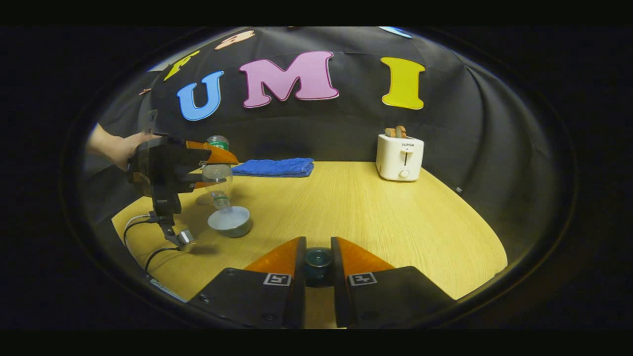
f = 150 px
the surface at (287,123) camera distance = 523 mm.
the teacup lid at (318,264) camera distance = 106 mm.
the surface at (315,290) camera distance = 142 mm.
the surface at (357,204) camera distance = 319 mm.
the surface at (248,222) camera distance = 246 mm.
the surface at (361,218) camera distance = 274 mm.
